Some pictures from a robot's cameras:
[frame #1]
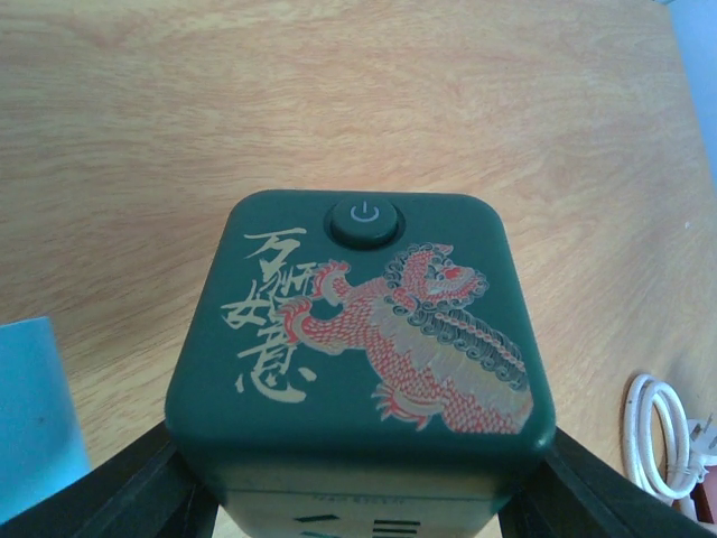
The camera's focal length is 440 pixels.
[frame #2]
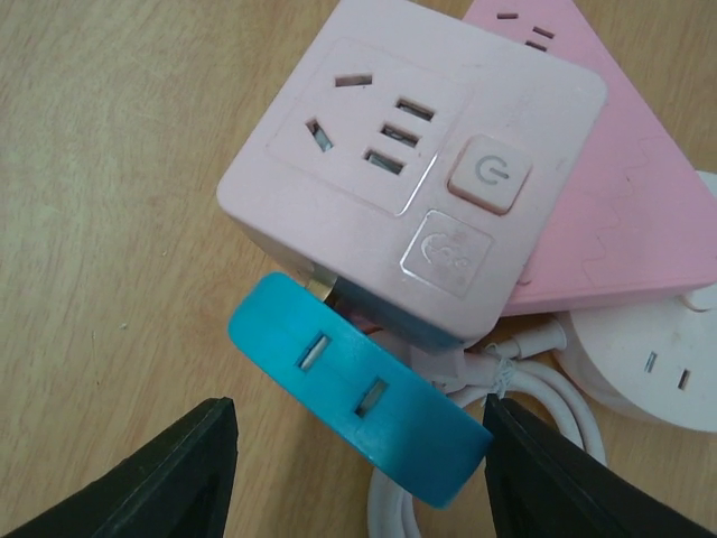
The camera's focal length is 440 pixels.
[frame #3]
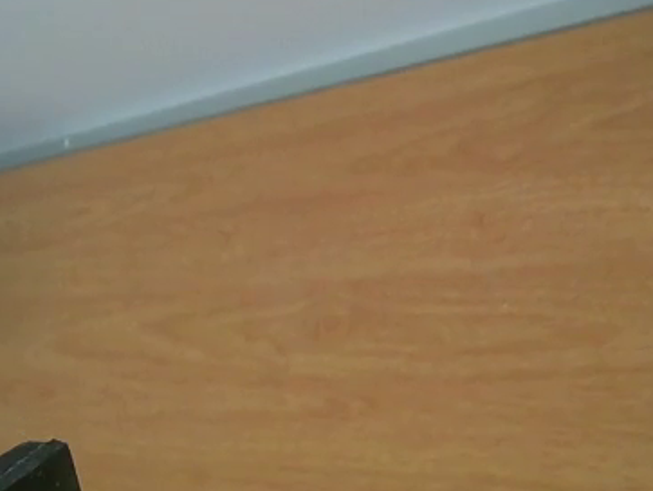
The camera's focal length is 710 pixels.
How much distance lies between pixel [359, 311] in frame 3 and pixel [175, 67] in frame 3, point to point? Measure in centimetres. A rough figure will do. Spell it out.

twenty-eight centimetres

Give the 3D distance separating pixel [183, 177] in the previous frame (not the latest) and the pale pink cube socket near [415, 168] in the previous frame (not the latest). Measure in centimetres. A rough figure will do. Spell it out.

eleven centimetres

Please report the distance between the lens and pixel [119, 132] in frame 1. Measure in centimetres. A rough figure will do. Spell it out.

fourteen centimetres

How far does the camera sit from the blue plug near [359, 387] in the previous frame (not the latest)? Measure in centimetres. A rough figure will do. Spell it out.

eight centimetres

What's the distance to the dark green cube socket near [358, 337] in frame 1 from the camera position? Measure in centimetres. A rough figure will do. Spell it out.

seven centimetres

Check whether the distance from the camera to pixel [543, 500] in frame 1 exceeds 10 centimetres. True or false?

false

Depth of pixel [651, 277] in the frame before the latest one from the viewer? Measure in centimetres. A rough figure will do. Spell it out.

thirteen centimetres

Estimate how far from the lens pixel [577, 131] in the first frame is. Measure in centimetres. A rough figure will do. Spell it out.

thirty-seven centimetres

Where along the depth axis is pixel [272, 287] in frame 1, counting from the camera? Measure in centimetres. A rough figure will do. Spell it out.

seven centimetres

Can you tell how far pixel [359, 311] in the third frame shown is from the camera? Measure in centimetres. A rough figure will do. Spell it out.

forty-two centimetres

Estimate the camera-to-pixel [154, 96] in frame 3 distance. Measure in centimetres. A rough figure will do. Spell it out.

sixty-three centimetres

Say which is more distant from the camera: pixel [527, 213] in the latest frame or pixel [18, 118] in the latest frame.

pixel [18, 118] in the latest frame

